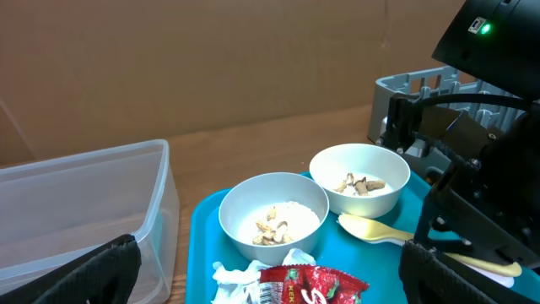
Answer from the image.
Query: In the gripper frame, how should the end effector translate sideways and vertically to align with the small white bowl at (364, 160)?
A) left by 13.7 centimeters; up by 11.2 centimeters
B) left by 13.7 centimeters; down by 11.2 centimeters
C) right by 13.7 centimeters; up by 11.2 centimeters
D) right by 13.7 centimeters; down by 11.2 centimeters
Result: D
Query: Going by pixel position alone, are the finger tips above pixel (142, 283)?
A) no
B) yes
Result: B
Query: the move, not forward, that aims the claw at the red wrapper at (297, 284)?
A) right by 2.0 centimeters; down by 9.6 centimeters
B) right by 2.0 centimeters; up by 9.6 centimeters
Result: A
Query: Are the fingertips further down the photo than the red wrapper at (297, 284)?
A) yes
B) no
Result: B
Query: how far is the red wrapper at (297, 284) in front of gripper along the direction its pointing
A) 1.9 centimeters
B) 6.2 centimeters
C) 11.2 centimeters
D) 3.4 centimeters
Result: B
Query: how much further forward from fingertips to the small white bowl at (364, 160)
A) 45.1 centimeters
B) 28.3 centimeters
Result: B
